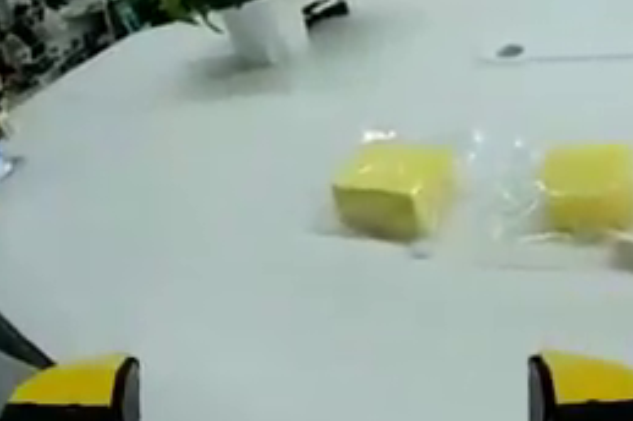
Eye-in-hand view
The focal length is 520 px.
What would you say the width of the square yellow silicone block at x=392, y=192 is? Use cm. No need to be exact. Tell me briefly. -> It's about 10 cm across.
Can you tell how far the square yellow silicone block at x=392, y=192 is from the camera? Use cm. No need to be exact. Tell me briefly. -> Close to 40 cm.
